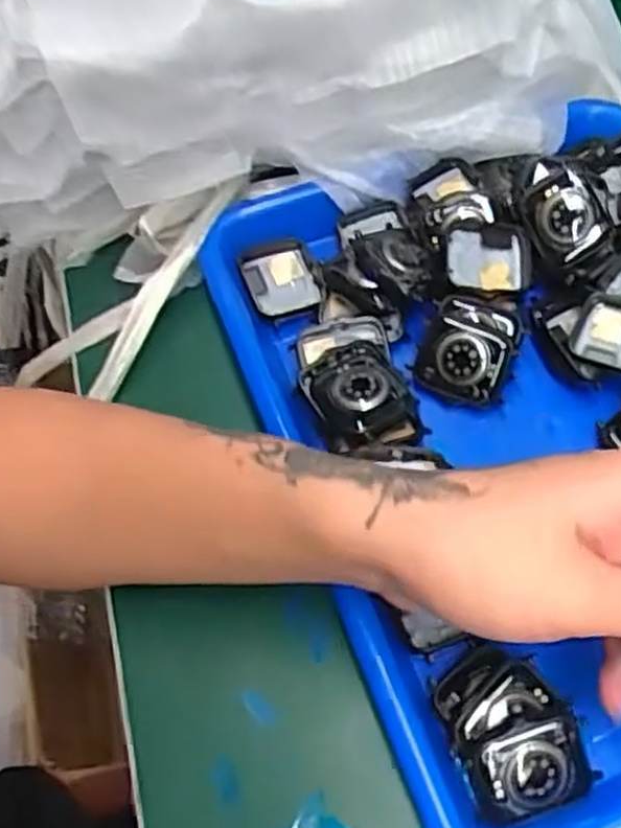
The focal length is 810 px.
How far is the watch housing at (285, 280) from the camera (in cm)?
41.9
